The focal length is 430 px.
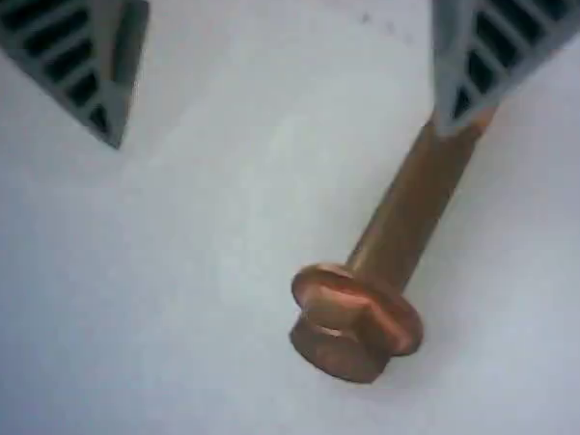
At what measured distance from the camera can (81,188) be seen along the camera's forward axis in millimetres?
167

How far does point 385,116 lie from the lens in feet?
0.547

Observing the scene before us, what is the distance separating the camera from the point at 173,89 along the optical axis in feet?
0.506

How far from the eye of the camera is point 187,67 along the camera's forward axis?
15.2cm

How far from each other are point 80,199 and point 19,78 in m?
0.047

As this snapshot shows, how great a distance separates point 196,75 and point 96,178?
55mm

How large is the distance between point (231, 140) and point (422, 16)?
0.263 ft

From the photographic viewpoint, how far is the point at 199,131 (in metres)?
0.162

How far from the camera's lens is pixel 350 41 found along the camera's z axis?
15.3 cm

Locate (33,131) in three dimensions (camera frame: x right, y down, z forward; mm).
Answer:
(-92, -31, 156)

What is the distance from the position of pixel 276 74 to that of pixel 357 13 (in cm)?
3.4

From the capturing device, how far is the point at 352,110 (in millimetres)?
164

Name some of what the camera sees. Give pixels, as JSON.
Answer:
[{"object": "bolt", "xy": [382, 276]}, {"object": "white sheet", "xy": [170, 325]}]

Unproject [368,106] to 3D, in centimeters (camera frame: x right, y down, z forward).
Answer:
(2.9, -4.2, 16.4)

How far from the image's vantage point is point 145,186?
0.554 ft
